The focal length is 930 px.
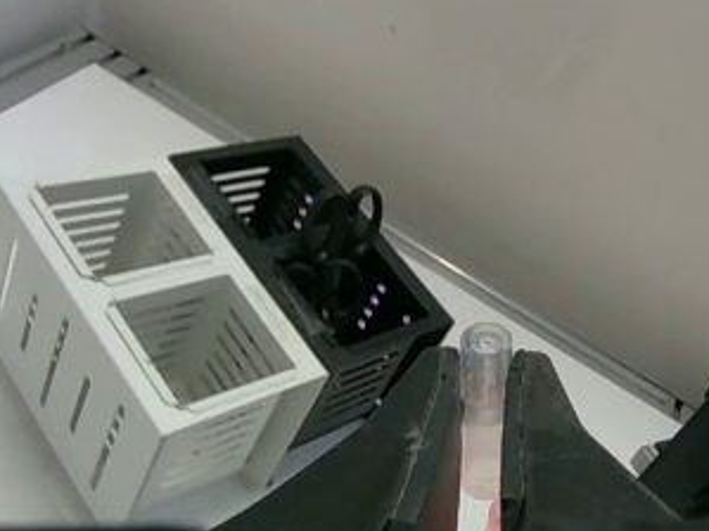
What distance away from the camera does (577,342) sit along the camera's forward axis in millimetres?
885

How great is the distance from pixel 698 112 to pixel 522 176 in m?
0.172

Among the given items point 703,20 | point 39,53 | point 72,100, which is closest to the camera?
point 703,20

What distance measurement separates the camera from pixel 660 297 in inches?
33.43

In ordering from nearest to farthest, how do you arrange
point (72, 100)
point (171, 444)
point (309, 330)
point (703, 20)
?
point (171, 444)
point (309, 330)
point (703, 20)
point (72, 100)

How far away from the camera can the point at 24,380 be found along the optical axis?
58.5 cm

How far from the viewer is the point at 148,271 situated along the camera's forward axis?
545mm

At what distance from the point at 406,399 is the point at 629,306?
0.794 metres

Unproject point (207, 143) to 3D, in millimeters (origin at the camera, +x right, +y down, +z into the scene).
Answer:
(-126, -108, 852)

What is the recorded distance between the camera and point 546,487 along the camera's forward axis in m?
0.086

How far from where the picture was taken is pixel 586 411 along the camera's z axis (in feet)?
2.575

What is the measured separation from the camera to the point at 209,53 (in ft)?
2.993

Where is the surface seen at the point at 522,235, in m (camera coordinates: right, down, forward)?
(0.162, -0.028, 0.876)

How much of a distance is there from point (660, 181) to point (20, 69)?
563 millimetres

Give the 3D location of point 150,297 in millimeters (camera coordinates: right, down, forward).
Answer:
(-110, 18, 540)

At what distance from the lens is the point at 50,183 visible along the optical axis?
564 mm

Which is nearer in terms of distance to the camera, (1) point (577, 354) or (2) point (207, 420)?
(2) point (207, 420)

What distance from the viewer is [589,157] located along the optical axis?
0.805 meters

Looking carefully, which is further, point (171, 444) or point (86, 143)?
point (86, 143)

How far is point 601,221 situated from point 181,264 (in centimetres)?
42.8

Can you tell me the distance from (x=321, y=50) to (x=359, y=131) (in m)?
0.082

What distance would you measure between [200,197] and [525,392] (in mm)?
504

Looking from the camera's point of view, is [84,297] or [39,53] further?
[39,53]
